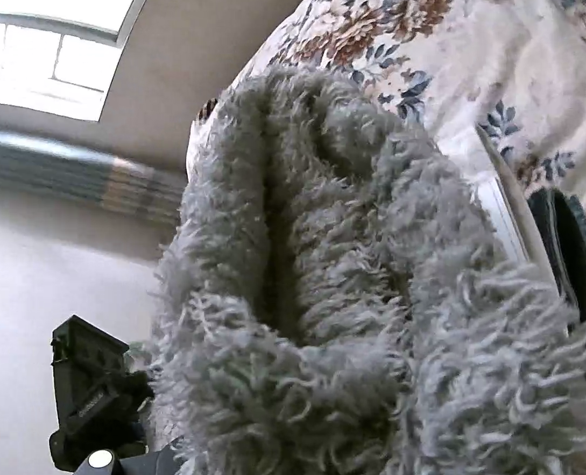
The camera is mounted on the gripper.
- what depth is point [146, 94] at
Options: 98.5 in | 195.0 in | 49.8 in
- 49.8 in
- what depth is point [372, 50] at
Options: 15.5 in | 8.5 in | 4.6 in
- 15.5 in
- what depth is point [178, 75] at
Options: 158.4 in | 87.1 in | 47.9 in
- 47.9 in
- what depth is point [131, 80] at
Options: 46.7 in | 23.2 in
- 46.7 in
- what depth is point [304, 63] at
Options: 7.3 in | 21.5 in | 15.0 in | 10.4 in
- 21.5 in
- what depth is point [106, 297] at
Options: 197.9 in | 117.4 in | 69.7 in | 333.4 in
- 69.7 in
